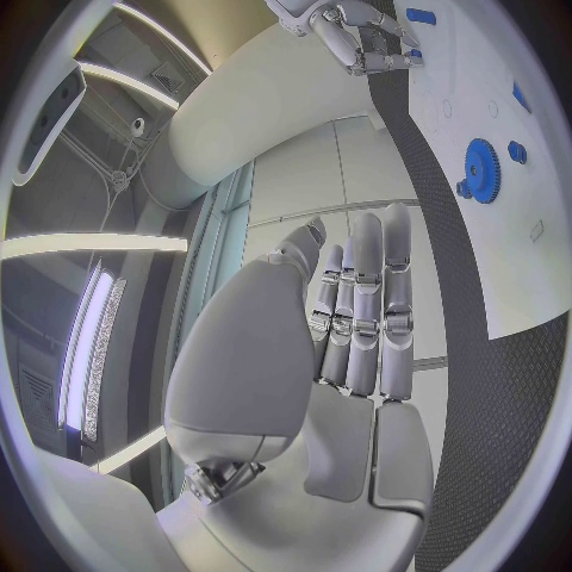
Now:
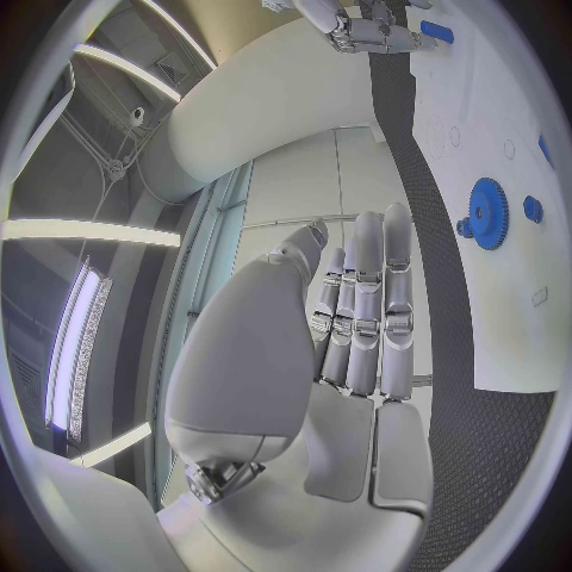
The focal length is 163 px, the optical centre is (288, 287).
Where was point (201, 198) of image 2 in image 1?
[205, 202]
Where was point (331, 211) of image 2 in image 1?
[336, 202]
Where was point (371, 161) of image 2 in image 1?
[371, 149]
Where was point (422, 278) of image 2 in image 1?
[429, 259]
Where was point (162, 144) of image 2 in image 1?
[164, 152]
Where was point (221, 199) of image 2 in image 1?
[224, 201]
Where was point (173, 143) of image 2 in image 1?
[175, 150]
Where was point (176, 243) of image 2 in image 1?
[184, 248]
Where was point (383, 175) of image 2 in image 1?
[384, 162]
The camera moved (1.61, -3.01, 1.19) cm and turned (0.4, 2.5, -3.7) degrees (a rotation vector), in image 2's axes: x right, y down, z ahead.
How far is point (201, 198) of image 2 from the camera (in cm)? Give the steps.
Same point in image 1: (205, 202)
Lens distortion: too large to triangulate
Depth by eye ≈ 173.3 cm
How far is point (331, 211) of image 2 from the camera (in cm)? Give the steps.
Same point in image 1: (336, 202)
Lens distortion: too large to triangulate
Depth by eye ≈ 110.9 cm
